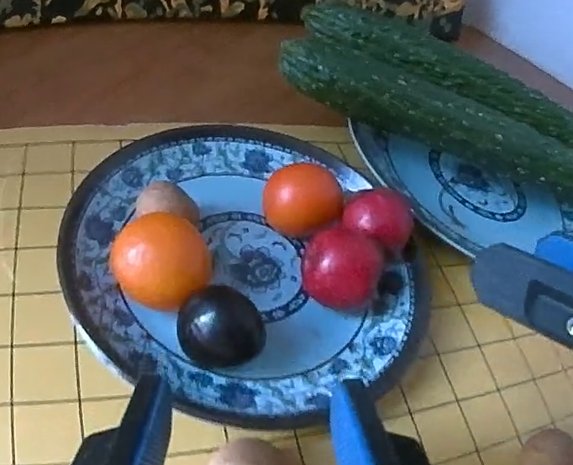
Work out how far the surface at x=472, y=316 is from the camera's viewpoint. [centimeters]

Approx. 22.6 cm

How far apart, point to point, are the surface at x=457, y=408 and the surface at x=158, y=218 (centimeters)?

Approx. 13.7 cm

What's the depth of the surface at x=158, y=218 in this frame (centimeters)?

Approx. 17.1 cm

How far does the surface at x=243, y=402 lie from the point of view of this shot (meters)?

Approx. 0.161 m

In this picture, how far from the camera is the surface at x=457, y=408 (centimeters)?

Approx. 19.0 cm

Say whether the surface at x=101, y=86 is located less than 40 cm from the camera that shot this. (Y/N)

Y

